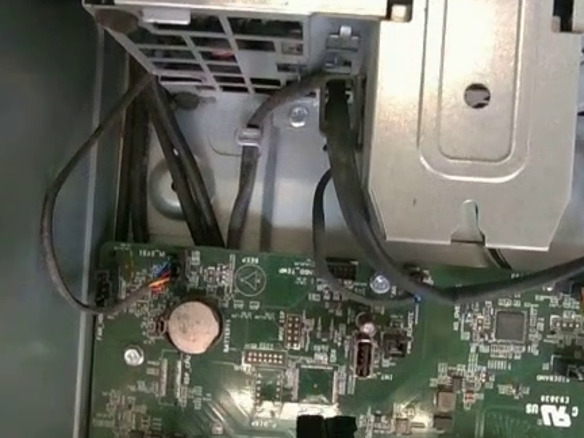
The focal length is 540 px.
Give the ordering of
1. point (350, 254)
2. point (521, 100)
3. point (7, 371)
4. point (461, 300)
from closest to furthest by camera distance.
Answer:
point (521, 100) < point (7, 371) < point (461, 300) < point (350, 254)

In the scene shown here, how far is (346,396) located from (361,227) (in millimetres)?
94

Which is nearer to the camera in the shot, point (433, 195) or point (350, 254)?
point (433, 195)

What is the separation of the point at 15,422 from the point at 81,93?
11.1 centimetres

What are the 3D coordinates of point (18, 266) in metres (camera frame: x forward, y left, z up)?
(0.157, 0.080, -0.014)

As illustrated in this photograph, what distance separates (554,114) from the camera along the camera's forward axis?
0.414ft

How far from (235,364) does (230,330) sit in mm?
13

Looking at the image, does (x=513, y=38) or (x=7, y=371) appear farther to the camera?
(x=7, y=371)

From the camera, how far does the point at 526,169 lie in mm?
126

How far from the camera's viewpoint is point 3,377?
0.152 metres

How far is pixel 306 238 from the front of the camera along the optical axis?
22.2 centimetres

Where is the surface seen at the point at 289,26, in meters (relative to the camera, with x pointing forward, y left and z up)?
(0.141, 0.001, 0.050)

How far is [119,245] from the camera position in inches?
8.30

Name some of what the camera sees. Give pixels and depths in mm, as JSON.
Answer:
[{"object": "metal drive cage", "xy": [475, 75], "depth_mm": 126}]

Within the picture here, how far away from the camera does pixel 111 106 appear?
0.685ft

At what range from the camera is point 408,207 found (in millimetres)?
127

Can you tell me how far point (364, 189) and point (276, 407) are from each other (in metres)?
0.112

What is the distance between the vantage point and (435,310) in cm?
20.8
